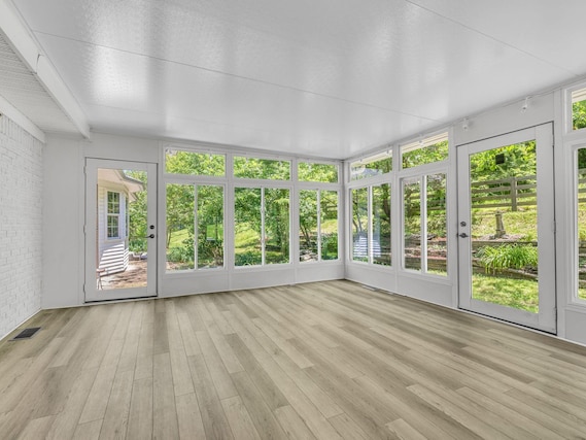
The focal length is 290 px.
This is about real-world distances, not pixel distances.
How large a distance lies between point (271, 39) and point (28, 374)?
3.32 metres

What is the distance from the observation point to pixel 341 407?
193 cm

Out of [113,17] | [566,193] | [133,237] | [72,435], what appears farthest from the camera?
[133,237]

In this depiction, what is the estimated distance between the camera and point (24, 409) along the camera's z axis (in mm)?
1833

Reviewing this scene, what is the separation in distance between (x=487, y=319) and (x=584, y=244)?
1.31m

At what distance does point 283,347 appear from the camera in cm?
285

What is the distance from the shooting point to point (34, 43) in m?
2.19

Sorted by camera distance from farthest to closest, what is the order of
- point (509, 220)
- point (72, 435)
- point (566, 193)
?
point (509, 220)
point (566, 193)
point (72, 435)

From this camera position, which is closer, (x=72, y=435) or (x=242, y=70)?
(x=72, y=435)

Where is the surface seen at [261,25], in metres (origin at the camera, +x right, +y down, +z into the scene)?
(-0.24, -1.41, 2.10)

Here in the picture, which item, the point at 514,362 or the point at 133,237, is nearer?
the point at 514,362

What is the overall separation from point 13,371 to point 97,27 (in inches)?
111

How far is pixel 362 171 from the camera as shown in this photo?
6.08 m

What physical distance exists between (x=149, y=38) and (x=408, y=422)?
3182mm

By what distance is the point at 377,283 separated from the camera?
554 centimetres

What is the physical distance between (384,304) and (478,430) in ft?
8.88

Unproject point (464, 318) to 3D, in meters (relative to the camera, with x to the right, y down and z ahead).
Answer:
(2.16, 1.25, 3.80)

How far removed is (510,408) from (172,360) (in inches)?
101

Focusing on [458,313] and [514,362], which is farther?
[458,313]

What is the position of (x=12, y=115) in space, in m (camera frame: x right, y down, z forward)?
(-3.11, -1.15, 3.08)

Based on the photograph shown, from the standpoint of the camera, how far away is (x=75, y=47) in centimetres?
227

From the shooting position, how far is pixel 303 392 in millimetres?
2096

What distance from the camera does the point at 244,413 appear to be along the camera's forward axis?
72.6 inches
